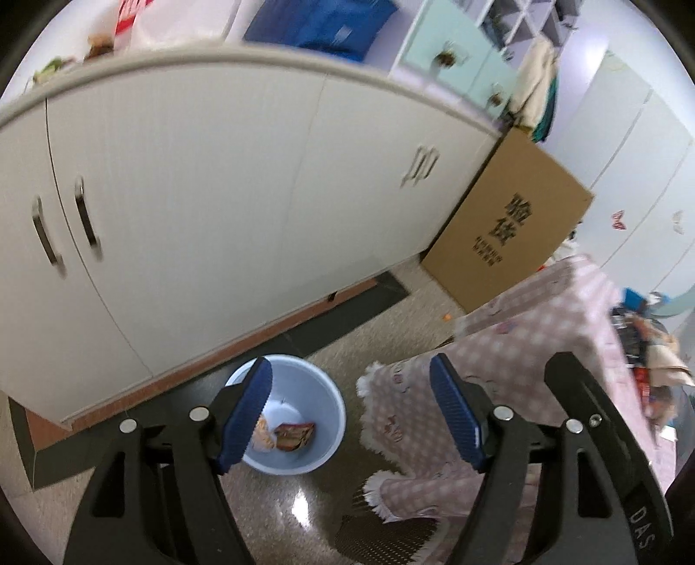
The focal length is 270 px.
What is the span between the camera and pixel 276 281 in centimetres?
64.4

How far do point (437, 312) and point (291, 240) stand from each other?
82.6 centimetres

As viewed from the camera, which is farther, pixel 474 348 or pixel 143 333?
pixel 143 333

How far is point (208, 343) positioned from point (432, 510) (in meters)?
0.636

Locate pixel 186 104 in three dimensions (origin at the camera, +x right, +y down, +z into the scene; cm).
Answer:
(-18.6, -21.3, 20.7)

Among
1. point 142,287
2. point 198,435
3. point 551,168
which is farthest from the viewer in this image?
point 551,168

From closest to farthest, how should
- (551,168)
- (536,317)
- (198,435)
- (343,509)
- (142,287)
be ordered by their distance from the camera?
(198,435) → (536,317) → (142,287) → (343,509) → (551,168)

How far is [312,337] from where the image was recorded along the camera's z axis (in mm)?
892

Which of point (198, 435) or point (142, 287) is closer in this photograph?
point (198, 435)

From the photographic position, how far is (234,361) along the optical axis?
29.18 inches

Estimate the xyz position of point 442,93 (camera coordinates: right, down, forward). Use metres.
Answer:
(0.278, -0.590, 0.601)

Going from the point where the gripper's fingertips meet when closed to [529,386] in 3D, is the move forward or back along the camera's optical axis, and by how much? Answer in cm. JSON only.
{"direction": "forward", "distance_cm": 8.7}

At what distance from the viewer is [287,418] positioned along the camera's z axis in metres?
0.660

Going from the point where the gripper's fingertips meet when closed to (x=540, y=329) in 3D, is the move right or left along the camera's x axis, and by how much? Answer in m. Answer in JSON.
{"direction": "right", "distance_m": 0.198}

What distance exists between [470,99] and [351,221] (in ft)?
2.122

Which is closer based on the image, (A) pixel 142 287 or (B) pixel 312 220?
(A) pixel 142 287

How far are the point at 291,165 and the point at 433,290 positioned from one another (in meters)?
1.011

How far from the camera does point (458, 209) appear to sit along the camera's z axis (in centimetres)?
108.7

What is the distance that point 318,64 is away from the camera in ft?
0.886

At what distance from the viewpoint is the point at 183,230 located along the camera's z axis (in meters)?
0.345

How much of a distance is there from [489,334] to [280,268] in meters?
0.479

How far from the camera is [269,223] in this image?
0.474 meters

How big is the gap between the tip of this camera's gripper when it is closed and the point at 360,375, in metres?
0.767

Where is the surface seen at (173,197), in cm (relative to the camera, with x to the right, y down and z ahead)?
(-24.1, -12.8, 29.1)

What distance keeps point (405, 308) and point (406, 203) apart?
485 mm

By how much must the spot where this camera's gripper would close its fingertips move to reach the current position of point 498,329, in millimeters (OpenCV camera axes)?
(176, 11, 150)

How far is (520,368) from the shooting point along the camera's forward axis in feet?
0.757
